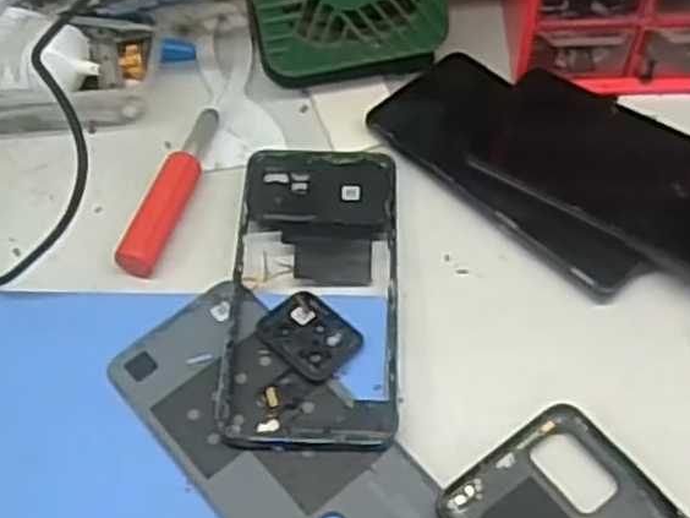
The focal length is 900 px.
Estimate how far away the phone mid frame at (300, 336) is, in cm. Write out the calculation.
Edge pixels: (306, 150), (306, 450)
Actual size parallel to the image plane: about 13.8 cm
Size in the image = 450 - 150 = 300 px
Distance from the camera = focal length * actual size / size in the image = 900 * 13.8 / 300 = 41.4 cm
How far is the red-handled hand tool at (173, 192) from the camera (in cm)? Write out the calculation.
Edge pixels: (212, 107), (128, 274)
Actual size parallel to the image plane: about 9.4 cm
Size in the image = sqrt((212 - 128)^2 + (274 - 107)^2) = 187 px
Distance from the camera = focal length * actual size / size in the image = 900 * 9.4 / 187 = 45.2 cm
